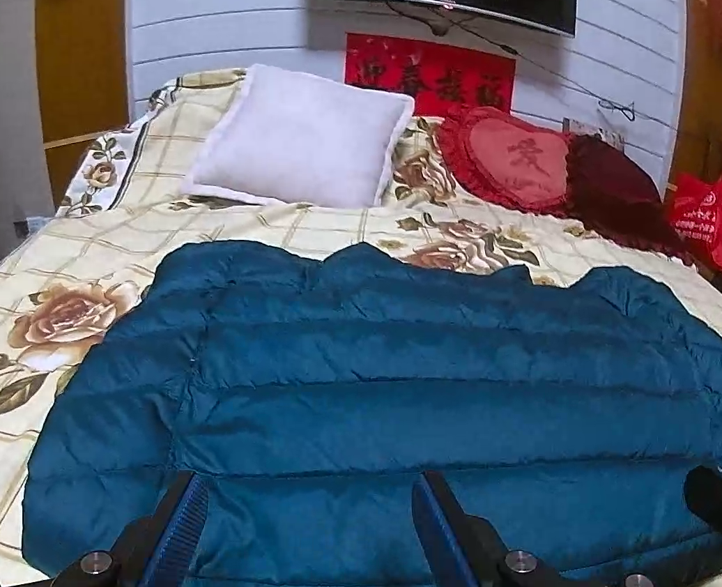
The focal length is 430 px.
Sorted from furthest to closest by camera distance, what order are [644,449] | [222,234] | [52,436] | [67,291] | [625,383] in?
[222,234]
[67,291]
[625,383]
[644,449]
[52,436]

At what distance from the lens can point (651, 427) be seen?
0.692ft

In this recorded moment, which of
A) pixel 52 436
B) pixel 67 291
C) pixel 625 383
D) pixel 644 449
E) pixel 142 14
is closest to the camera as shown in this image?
pixel 52 436

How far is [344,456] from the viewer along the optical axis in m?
0.189

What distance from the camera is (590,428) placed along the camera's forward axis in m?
0.202

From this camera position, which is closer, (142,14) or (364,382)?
(364,382)

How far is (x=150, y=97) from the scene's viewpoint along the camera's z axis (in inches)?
39.65

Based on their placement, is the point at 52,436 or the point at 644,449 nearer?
the point at 52,436

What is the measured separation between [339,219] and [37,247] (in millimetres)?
501

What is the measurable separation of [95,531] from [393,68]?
48.69 inches

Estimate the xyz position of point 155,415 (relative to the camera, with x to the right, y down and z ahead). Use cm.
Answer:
(-10.8, 6.2, 20.0)

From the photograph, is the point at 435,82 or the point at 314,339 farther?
the point at 435,82

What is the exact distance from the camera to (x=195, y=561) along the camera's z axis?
151mm

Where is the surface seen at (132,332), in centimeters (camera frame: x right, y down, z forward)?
(-15.1, 2.2, 25.6)

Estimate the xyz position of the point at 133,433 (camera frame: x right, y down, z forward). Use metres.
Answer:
(-0.113, 0.067, 0.184)

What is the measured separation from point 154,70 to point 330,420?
4.146 feet

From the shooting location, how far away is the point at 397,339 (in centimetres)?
24.6

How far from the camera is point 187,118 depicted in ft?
2.880

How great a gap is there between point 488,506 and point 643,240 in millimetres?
1140

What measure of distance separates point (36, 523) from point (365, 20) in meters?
1.264

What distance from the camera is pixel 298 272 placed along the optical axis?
33.4 cm

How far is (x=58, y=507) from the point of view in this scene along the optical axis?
5.43 inches

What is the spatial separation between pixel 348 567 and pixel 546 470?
0.342 feet
